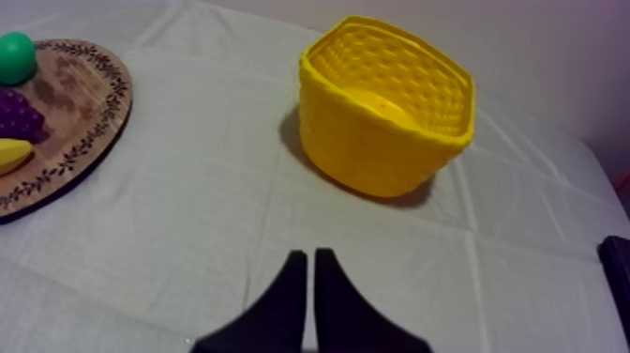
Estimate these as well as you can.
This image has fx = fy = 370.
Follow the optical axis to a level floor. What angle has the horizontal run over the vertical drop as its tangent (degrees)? ~45 deg
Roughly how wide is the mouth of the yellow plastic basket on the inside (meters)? ~0.212 m
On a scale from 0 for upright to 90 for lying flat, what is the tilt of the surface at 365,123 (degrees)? ~6 deg
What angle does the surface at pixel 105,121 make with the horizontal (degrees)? ~6 deg
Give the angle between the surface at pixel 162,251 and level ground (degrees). ~0 deg
